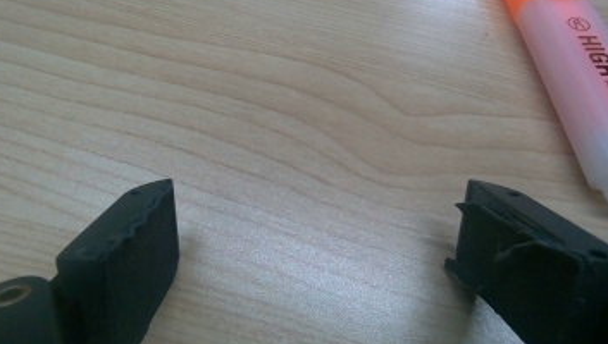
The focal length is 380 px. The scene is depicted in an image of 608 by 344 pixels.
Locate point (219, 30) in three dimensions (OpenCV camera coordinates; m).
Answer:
(-0.034, -0.056, 0.148)

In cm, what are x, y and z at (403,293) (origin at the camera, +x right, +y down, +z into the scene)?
(2.6, 3.2, 10.0)

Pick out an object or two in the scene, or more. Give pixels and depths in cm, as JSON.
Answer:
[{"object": "orange highlighter", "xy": [584, 69], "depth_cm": 12.6}]

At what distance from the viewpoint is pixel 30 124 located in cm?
12.2

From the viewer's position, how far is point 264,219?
109mm

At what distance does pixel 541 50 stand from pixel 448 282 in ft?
0.307

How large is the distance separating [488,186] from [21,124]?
14.2cm

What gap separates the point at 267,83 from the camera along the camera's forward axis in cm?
13.5

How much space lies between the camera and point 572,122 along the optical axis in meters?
0.123

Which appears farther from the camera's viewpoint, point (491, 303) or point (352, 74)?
point (352, 74)

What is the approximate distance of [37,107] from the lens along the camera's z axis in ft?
0.411

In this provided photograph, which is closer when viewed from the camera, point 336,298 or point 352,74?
point 336,298

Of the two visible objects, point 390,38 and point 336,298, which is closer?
point 336,298

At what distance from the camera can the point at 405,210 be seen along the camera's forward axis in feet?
0.368

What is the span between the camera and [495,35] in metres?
0.152

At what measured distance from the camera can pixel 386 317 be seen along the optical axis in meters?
0.097

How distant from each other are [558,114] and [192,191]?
124 mm
